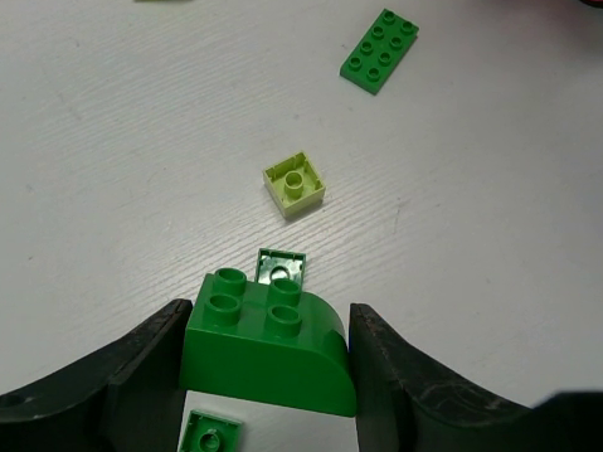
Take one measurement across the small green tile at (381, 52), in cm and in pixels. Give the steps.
True size: about 3.2 cm
Opposite edges: (362, 39), (397, 63)
Apparent size = sqrt((397 - 362)^2 + (63 - 39)^2) = 42 px
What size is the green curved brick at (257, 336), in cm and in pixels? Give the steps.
True size: about 4.3 cm
Opposite edges: (188, 325), (347, 352)
Apparent size = sqrt((347 - 188)^2 + (352 - 325)^2) = 161 px
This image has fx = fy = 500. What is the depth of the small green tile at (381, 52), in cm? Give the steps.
Distance = focal length * true size / apparent size = 500 * 3.2 / 42 = 38.1 cm
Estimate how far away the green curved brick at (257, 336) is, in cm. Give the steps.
Distance = focal length * true size / apparent size = 500 * 4.3 / 161 = 13.4 cm
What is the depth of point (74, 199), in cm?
35.1
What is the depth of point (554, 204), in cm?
35.3
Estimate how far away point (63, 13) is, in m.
0.386
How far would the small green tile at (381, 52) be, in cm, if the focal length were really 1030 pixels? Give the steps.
Distance = focal length * true size / apparent size = 1030 * 3.2 / 42 = 78.5 cm
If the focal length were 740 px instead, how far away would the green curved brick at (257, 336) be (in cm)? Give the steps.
Distance = focal length * true size / apparent size = 740 * 4.3 / 161 = 19.8 cm
